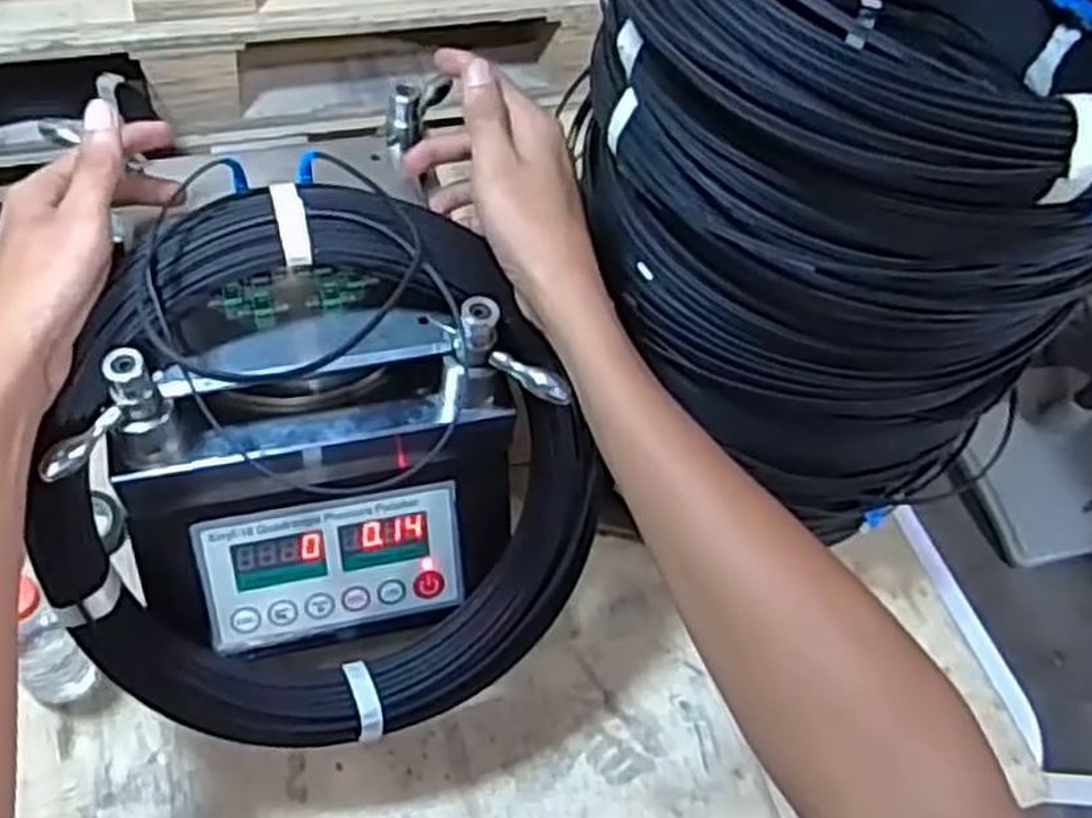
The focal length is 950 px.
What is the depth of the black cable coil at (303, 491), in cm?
51.0
